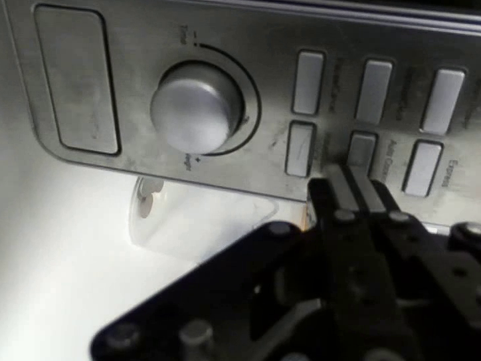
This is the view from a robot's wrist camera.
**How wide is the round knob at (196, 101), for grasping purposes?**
3.1cm.

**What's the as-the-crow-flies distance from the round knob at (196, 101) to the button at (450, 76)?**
7.9cm.

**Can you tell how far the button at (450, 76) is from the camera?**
14.8cm.

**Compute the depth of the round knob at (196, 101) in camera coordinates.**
15.8cm.

